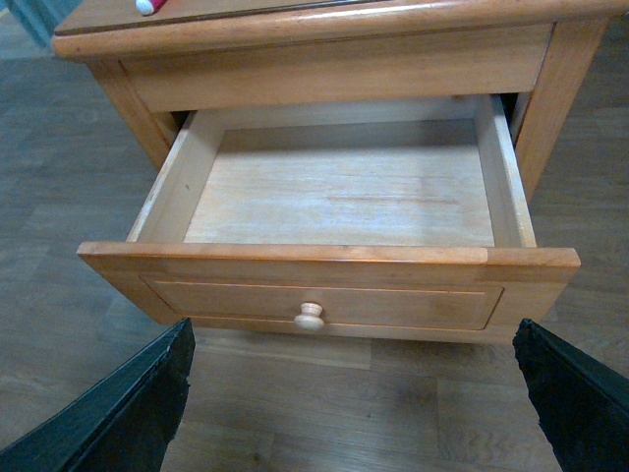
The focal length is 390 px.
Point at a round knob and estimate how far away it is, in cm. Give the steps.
Location: (310, 315)
Opposite edges: (308, 329), (311, 303)
Apparent size = √((311 − 308)² + (329 − 303)²) = 26 px
Real size ≈ 2.2 cm
Distance from the camera = focal length × real size ÷ apparent size = 390 × 2.2 ÷ 26 = 33.0 cm
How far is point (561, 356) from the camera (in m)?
0.082
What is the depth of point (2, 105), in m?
1.406
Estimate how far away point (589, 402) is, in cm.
7.5
